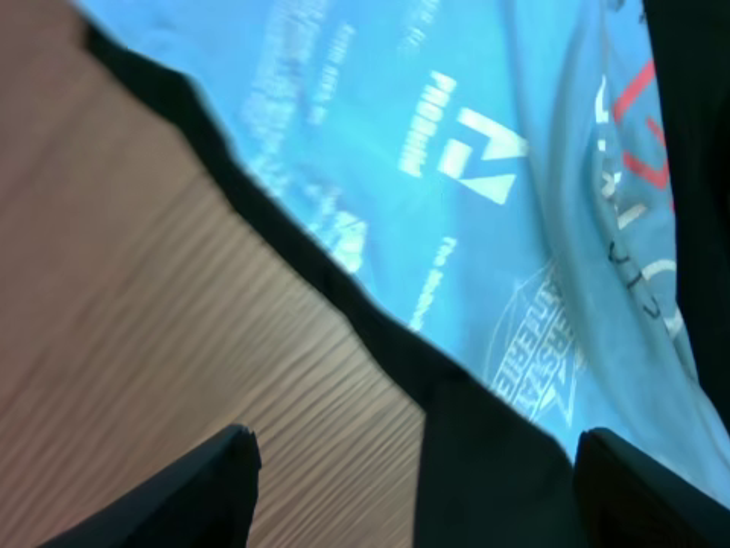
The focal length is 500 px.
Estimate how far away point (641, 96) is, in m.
0.255
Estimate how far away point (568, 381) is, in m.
0.283
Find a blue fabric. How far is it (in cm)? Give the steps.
Pixel: (441, 124)
Opposite edges: (376, 303), (647, 32)
Size in pixels = √((647 − 376)² + (303 − 32)²) = 383 px
Actual size ≈ 20.8 cm
Distance = focal length × actual size / size in pixels = 500 × 20.8 / 383 = 27.2 cm
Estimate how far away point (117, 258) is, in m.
0.321
